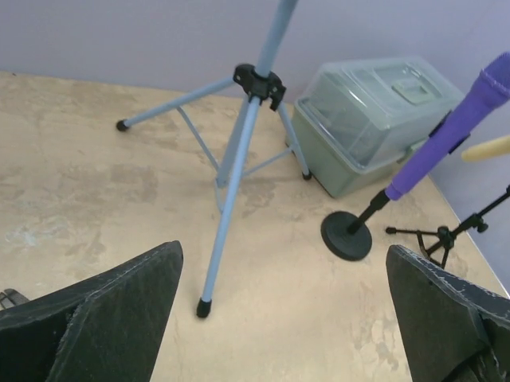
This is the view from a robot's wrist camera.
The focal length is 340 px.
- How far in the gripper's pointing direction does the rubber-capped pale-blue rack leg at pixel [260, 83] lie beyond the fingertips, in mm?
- About 304 mm
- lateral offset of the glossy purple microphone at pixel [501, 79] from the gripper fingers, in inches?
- Right by 9.0 in
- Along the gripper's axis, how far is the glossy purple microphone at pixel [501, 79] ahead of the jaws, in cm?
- About 26.4 cm
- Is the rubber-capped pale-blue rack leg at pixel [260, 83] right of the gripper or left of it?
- Left
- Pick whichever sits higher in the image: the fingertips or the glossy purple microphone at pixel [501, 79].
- The glossy purple microphone at pixel [501, 79]
